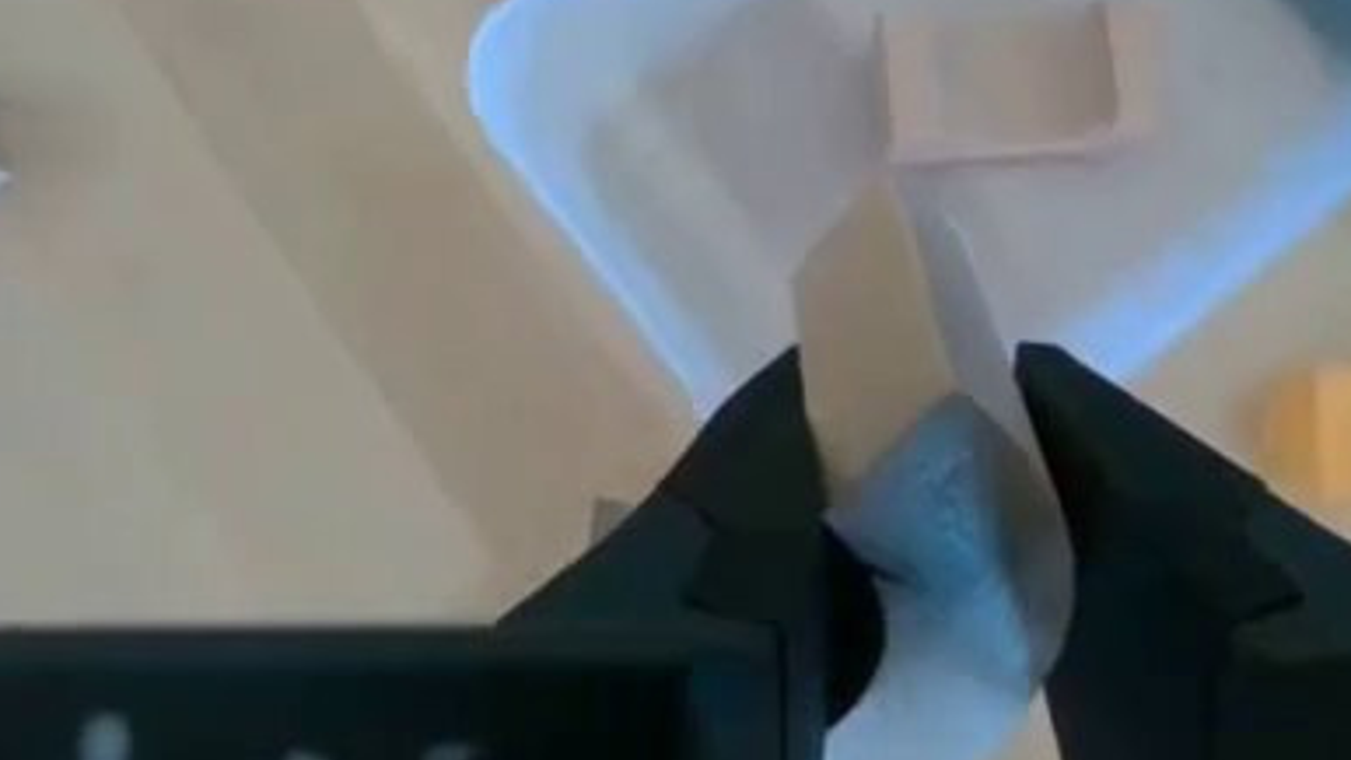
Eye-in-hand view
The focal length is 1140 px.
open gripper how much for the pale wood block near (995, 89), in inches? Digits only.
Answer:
1.2
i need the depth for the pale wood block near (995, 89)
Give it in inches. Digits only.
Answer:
10.4
